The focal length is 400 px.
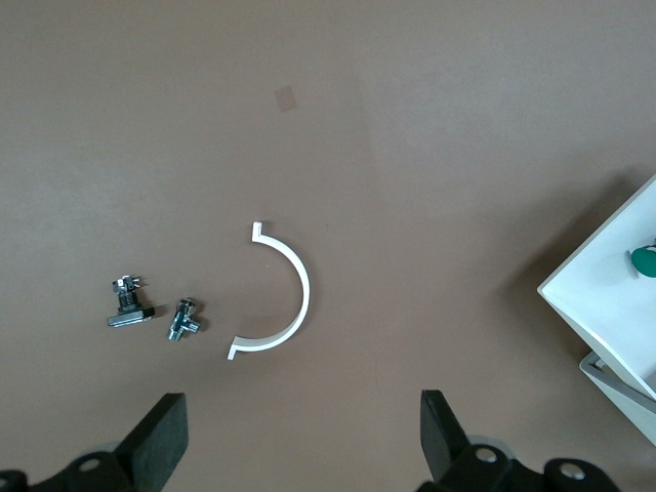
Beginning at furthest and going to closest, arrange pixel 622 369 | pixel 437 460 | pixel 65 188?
pixel 65 188, pixel 622 369, pixel 437 460

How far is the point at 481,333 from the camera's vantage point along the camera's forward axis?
1.882 ft

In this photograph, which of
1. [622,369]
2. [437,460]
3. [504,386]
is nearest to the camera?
[437,460]

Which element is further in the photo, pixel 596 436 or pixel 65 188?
pixel 596 436

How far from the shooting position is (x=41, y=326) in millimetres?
556

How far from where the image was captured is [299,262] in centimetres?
54.1

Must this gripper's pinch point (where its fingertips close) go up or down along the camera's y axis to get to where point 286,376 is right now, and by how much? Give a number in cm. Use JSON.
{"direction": "down", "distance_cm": 12.1}

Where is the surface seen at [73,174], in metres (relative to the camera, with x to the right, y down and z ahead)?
(-0.346, -0.102, 0.529)

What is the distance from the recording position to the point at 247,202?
540 mm

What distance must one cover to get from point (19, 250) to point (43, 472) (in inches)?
13.06

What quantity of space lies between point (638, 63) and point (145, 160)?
671 mm

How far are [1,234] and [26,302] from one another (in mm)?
99

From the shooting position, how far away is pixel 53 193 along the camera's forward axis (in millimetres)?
532

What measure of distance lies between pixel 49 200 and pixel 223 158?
0.800 ft

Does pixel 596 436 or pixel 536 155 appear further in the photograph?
pixel 596 436

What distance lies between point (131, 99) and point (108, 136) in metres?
0.058

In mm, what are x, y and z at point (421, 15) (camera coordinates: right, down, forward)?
(118, -305, 512)

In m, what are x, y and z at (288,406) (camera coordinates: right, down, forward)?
(-0.063, 0.229, 0.582)

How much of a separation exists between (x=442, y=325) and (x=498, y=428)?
0.188 meters

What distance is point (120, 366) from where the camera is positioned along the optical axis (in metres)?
0.567

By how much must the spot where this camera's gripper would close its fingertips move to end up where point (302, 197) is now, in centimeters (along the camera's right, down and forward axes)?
(-2.8, -13.4, 37.7)

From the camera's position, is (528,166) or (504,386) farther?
(504,386)

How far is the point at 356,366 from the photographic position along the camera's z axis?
576 mm

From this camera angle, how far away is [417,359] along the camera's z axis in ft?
1.892

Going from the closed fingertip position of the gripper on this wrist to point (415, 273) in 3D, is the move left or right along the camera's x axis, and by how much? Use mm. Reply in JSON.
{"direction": "right", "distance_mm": 129}

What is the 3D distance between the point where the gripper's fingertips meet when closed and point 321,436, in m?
0.476

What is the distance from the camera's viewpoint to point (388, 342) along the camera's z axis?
0.572 m
